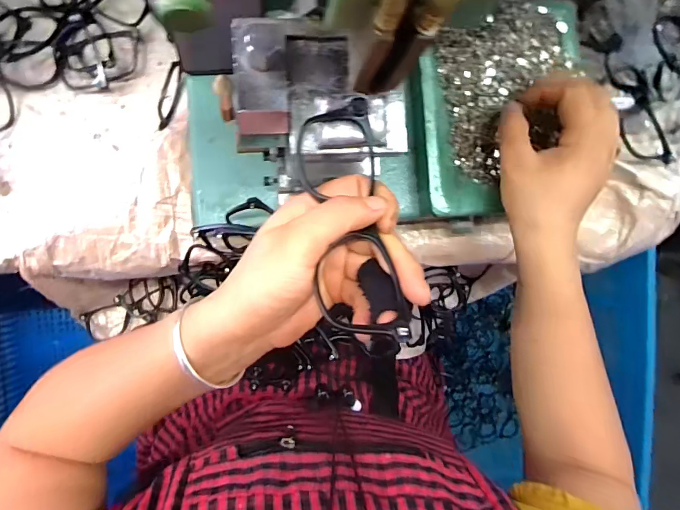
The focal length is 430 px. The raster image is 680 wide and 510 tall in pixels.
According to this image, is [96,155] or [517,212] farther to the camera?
[96,155]

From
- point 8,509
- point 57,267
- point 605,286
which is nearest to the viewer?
point 8,509

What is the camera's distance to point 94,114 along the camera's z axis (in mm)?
429

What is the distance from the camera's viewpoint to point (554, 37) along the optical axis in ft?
1.408

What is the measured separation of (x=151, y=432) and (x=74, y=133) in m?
0.369

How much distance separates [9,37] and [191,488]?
47.0 cm

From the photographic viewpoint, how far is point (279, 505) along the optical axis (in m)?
0.270

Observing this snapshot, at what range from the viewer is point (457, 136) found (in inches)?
16.21

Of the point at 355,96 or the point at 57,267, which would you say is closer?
the point at 355,96

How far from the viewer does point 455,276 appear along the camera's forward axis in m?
0.562

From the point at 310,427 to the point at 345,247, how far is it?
0.524 ft

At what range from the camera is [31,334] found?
46.29 inches

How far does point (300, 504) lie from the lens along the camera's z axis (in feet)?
0.889

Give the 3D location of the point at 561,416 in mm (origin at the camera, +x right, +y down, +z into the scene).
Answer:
(183, 134, 379)

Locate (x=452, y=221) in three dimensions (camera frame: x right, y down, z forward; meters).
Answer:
(0.116, -0.035, 0.465)

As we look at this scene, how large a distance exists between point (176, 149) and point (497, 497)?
15.96 inches

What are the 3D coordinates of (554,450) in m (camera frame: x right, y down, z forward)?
(0.179, 0.165, 0.384)

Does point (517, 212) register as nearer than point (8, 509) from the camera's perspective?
No

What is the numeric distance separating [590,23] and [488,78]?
0.719 ft

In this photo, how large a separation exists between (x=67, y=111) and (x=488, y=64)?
16.60 inches

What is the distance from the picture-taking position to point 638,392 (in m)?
1.234

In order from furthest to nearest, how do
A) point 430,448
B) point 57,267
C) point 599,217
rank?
point 599,217 > point 57,267 > point 430,448

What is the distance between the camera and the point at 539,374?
391 mm
